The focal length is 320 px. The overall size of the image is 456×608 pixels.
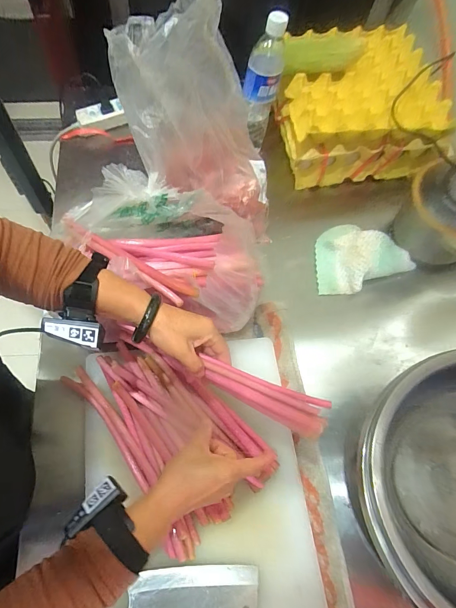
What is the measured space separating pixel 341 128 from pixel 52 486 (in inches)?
30.65

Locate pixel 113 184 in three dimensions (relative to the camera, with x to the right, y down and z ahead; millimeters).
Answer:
(-183, -178, 501)

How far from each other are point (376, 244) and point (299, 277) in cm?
13.7

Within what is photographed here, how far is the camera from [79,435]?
1.479 feet

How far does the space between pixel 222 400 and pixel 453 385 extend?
32.5cm

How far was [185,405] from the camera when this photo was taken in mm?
462

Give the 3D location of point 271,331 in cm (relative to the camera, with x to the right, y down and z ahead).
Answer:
(6.9, 5.8, 58.1)

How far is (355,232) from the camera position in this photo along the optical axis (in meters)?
0.663

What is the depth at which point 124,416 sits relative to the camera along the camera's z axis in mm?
445

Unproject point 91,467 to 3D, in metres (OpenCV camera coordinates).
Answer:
(-0.207, 0.246, 0.417)

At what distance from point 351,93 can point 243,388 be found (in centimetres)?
60.9

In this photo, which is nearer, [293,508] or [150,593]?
[150,593]

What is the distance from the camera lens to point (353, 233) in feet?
2.178

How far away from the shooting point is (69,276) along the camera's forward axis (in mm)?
333

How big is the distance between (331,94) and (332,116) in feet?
0.229

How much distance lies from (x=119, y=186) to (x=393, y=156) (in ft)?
1.787

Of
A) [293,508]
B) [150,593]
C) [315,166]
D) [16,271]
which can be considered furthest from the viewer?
[315,166]

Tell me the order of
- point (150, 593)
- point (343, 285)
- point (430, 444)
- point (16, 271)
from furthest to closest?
point (343, 285)
point (430, 444)
point (150, 593)
point (16, 271)

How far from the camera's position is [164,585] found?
0.363 meters

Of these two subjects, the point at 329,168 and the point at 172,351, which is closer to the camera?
the point at 172,351

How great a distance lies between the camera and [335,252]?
2.181 ft

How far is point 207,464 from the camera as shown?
1.094ft

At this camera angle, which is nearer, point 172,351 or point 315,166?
point 172,351
